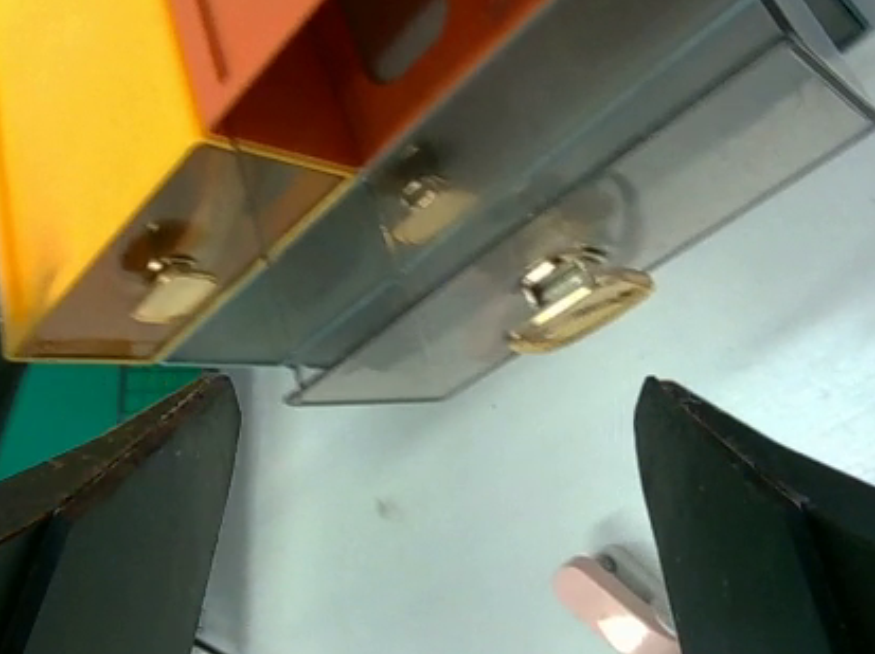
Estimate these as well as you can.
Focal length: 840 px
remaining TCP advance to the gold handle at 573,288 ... 5.4 centimetres
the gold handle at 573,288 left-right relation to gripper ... right
